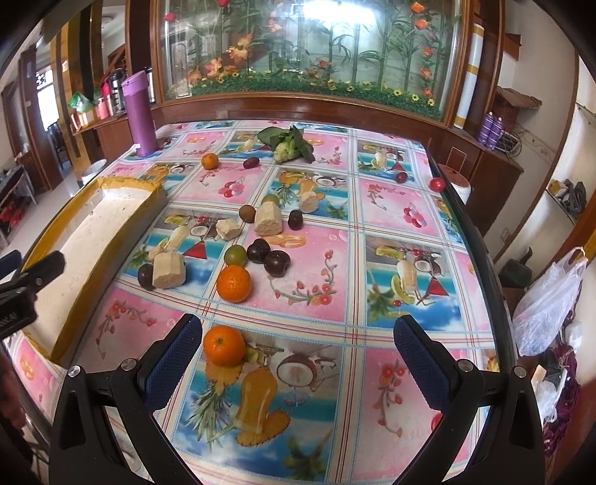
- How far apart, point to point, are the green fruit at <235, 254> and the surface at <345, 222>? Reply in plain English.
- I get 15.2 cm.
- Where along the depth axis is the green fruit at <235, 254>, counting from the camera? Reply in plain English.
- Looks like 23.3 cm.
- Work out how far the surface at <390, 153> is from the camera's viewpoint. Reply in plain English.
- That's 44.7 cm.
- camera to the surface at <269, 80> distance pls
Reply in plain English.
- Depth: 103.7 cm.
